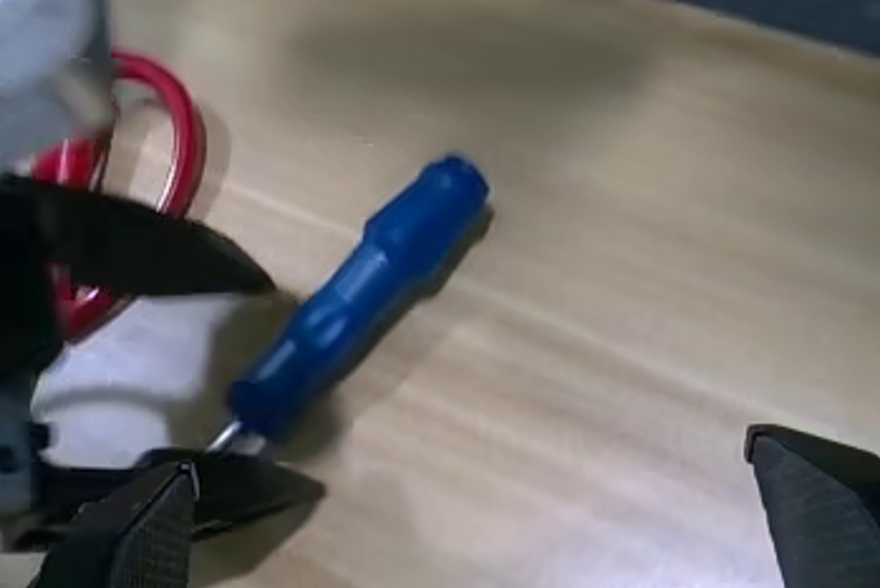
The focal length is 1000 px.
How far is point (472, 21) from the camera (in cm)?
29.2
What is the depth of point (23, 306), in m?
0.19
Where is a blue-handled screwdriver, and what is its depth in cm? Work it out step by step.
Pixel: (402, 251)
Edge pixels: (323, 288), (372, 336)
Apparent size = sqrt((372 - 323)^2 + (336 - 288)^2) = 69 px
Physical size ≈ 1.7 cm
Depth = focal length * physical size / apparent size = 1000 * 1.7 / 69 = 24.6 cm
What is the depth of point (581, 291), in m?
0.26
